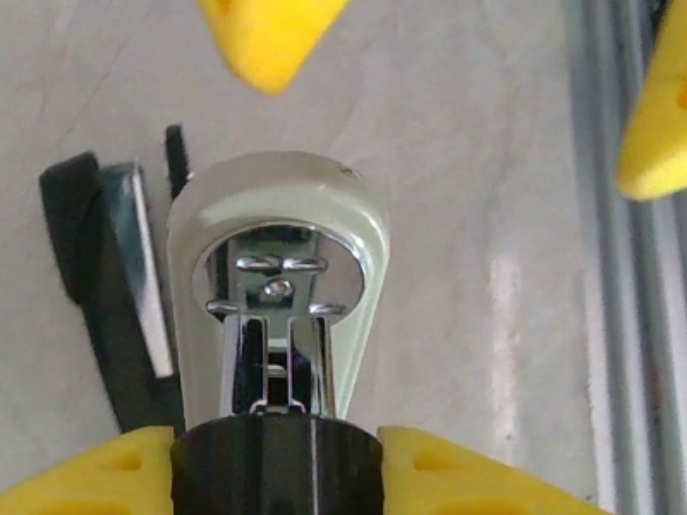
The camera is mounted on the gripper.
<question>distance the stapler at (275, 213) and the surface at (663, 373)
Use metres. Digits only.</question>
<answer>0.263</answer>
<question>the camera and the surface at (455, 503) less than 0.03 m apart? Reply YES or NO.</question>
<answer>NO</answer>
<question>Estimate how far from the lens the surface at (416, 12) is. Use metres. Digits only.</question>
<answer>0.359</answer>
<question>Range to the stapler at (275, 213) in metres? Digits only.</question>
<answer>0.101</answer>
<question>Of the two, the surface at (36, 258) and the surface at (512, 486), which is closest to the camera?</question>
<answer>surface at (512, 486)</answer>
